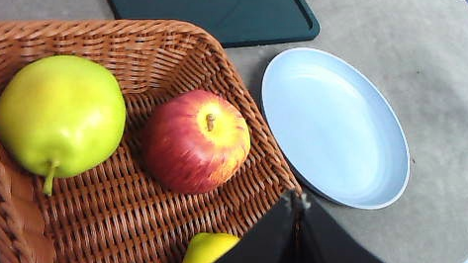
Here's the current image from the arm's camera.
To bring the tool in line with the blue plate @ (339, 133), nudge it right.
The side of the gripper that the brown wicker basket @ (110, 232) is on is the left.
The approach depth from the fingertips to the blue plate is about 0.36 meters.
Along the camera's viewing axis, the brown wicker basket is 0.30 meters out.
